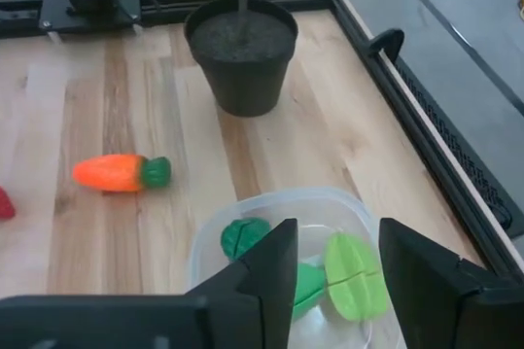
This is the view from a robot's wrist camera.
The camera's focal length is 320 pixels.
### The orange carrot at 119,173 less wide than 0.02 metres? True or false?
false

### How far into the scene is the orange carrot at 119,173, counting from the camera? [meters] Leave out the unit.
0.303

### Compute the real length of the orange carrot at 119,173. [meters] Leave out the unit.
0.093

